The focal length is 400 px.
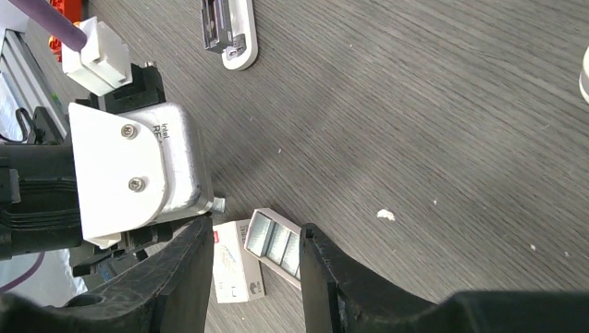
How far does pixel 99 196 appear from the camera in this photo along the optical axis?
0.155 m

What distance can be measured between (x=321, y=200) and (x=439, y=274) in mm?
78

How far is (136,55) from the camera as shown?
377 mm

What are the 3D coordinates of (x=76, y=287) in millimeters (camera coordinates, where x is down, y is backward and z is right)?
(144, -452, -261)

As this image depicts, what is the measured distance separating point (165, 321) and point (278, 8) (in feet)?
0.779

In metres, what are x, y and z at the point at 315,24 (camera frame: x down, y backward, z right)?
(-0.087, -0.250, 0.012)

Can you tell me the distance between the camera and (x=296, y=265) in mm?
247

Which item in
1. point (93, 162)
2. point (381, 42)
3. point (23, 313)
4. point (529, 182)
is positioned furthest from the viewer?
point (381, 42)

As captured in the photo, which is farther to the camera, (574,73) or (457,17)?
(457,17)

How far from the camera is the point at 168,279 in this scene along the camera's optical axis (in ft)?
0.278

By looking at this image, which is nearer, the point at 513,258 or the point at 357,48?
the point at 513,258

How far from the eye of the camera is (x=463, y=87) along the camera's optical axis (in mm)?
197

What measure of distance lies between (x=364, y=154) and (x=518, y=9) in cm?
9.6

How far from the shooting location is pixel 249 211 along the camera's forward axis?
282 millimetres

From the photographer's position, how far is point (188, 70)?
0.327 meters

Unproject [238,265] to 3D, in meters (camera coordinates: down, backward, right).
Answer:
(0.067, -0.266, -0.039)

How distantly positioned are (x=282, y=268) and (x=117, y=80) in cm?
14.9

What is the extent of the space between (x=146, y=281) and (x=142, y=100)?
107 mm

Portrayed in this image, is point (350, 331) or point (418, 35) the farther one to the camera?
point (418, 35)

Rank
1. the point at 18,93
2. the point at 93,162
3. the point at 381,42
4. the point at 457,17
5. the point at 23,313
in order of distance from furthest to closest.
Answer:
the point at 18,93 > the point at 381,42 > the point at 457,17 > the point at 93,162 > the point at 23,313

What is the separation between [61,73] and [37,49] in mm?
105

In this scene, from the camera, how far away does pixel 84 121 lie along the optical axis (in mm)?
152

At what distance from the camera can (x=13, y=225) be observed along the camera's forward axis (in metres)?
0.175
